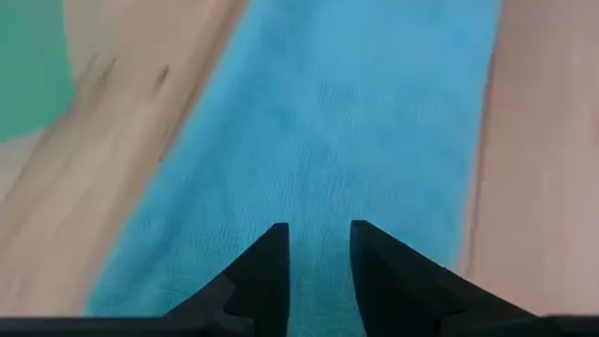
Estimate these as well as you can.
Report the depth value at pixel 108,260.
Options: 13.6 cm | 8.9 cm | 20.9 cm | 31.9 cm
13.6 cm
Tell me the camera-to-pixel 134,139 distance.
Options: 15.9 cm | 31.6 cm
15.9 cm
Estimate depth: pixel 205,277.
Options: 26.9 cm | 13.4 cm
13.4 cm
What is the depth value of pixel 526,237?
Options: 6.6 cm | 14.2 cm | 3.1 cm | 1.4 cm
14.2 cm
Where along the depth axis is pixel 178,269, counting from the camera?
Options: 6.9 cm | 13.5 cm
13.5 cm
